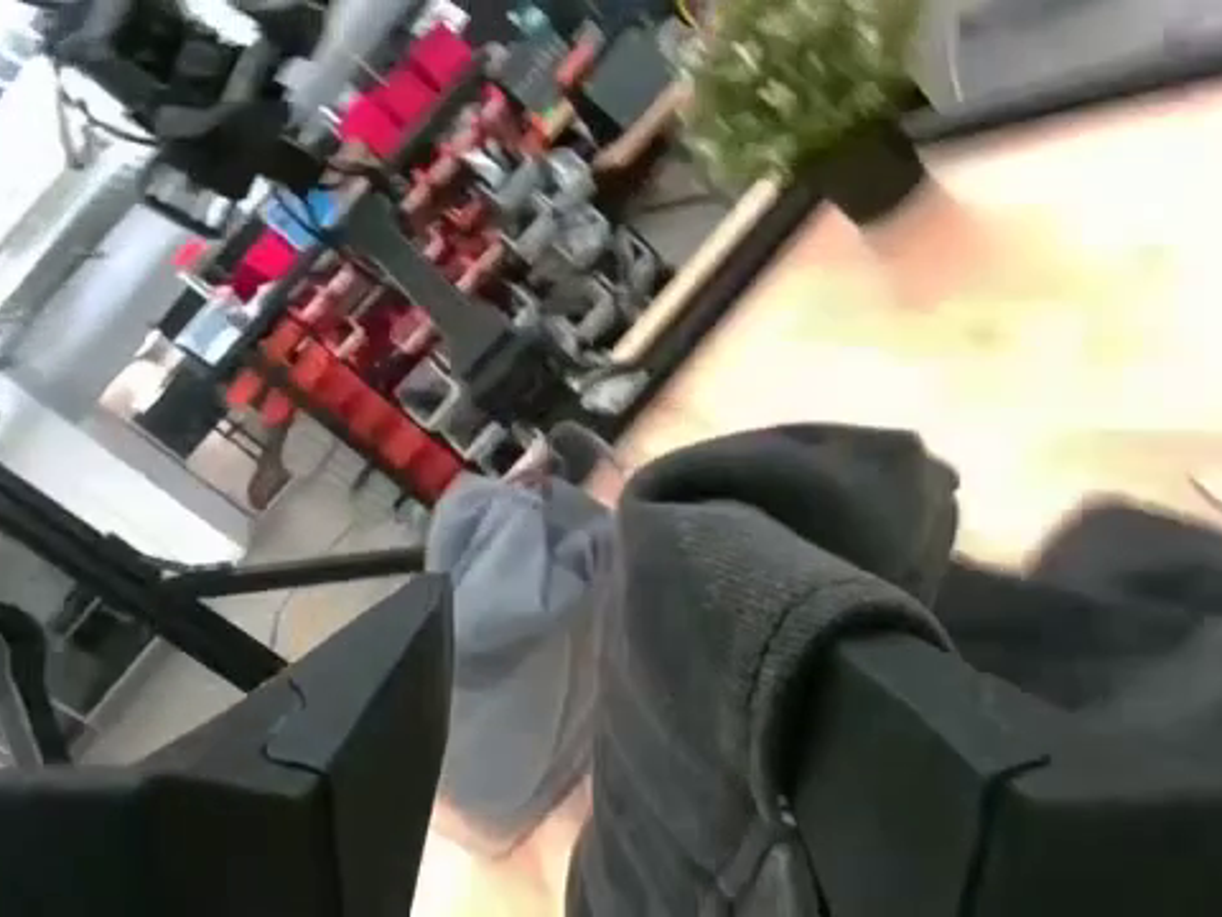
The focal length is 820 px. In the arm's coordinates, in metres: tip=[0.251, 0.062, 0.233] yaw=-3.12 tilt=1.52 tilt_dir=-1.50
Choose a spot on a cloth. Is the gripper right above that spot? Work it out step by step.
Cloth: pixel (767, 612)
Going straight down, the gripper lands: below the picture
Offset right in the picture ≈ 0.018 m
Offset up in the picture ≈ -0.013 m, ignoring height (the point only appears above the landing spot because of the viewpoint)
Picture right, in the arm's axes = (cos(yaw), sin(yaw)) = (cos(-3.12), sin(-3.12)) = (-1.000, -0.022)
Picture up, in the arm's axes = (-sin(yaw), cos(yaw)) = (0.022, -1.000)
Move = offset right × picture right + offset up × picture up = 0.018 × (-1.000, -0.022) + (-0.013) × (0.022, -1.000) = (-0.018, 0.013) m
Target = tip + move = (0.251, 0.062) + (-0.018, 0.013) = (0.233, 0.075) m
Length of the move = √((-0.018)² + 0.013²) = 0.022 m
Lined up (within 0.02 m)? 0.022 ≥ 0.02, so no
